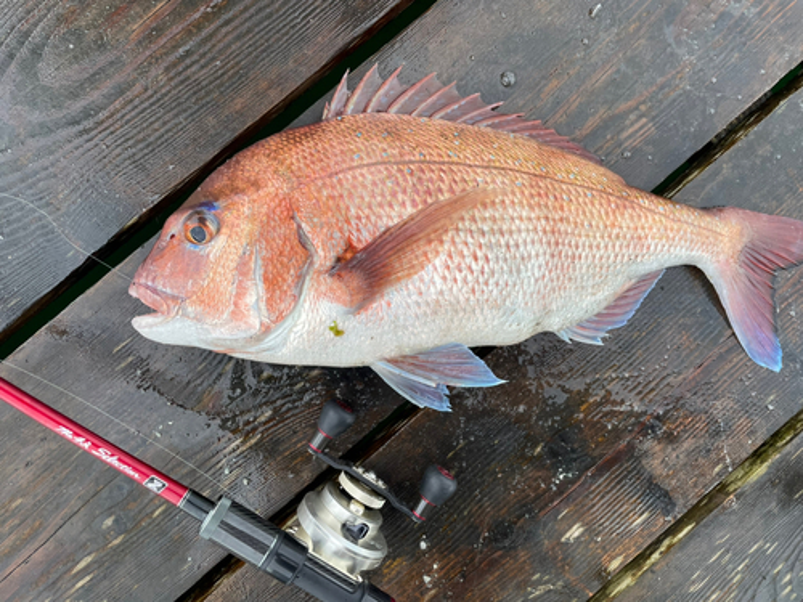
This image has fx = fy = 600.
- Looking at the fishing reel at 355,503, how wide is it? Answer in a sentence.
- Side to side, the width of the fishing reel at 355,503 is about 87 millimetres.
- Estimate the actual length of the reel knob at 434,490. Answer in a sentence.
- Tip to tip, the reel knob at 434,490 measures about 36 millimetres.
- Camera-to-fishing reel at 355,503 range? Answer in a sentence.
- Relative to the camera, the fishing reel at 355,503 sits at a depth of 387 millimetres.
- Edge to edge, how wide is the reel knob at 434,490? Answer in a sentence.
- To grasp the reel knob at 434,490, the gripper must open about 21 millimetres.
